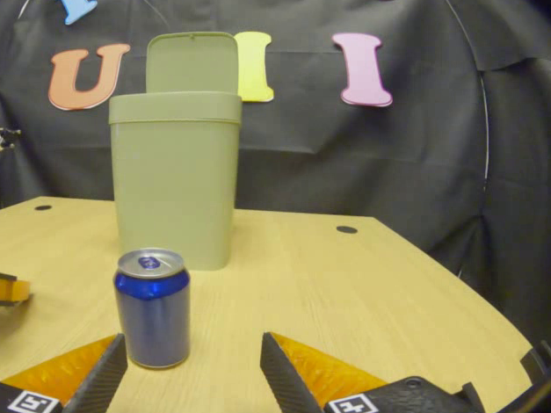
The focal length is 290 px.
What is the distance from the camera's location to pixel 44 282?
0.29 meters

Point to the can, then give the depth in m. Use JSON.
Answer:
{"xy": [152, 306], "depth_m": 0.187}

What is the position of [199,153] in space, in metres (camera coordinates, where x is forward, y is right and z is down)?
(0.370, -0.101, -0.084)

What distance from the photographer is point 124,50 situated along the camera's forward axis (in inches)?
28.68

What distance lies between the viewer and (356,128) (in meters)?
0.80

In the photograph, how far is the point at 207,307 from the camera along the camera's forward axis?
32.6 centimetres

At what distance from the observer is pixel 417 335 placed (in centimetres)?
29.3

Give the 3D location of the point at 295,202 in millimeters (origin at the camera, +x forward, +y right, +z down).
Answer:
(860, 63, -14)

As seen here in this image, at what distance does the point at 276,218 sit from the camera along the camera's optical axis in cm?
76.0

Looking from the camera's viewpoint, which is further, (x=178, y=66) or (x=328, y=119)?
(x=328, y=119)

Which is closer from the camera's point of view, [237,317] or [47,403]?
[47,403]

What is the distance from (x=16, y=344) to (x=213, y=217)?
1.094ft

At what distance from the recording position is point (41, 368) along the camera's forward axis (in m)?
0.07

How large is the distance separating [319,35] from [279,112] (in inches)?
13.77

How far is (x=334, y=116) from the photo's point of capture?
2.623 ft

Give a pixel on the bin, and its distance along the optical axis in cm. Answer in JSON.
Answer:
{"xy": [174, 182], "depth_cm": 37.7}

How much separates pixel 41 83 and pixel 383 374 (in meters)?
1.26

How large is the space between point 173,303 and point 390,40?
3.303 ft

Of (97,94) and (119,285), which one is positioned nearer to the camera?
(119,285)
